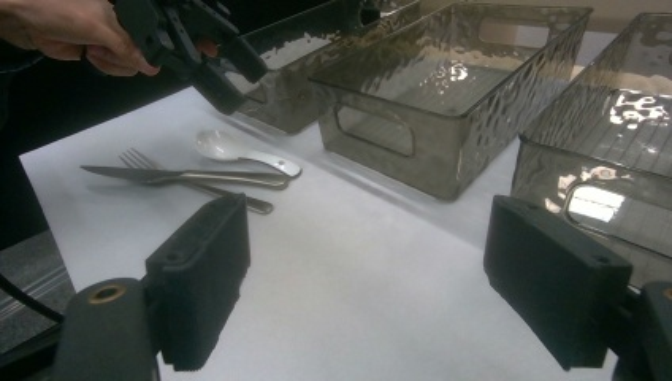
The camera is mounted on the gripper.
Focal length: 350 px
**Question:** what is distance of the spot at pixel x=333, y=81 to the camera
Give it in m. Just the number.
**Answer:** 0.333

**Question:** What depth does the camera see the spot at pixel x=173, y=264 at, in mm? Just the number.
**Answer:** 64

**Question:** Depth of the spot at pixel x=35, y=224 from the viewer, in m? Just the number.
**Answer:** 1.231

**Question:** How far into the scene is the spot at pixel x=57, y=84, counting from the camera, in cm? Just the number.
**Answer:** 96.6

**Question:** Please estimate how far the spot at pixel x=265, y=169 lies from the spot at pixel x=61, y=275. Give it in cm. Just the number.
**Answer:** 130.2

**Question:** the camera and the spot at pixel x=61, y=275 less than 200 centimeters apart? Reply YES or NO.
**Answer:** YES

